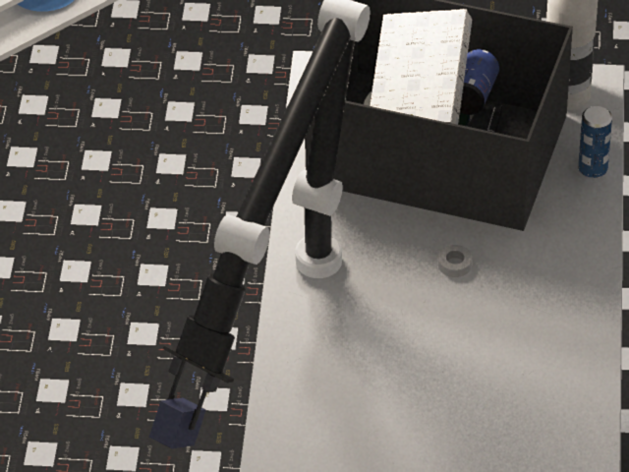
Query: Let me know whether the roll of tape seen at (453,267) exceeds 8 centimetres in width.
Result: no
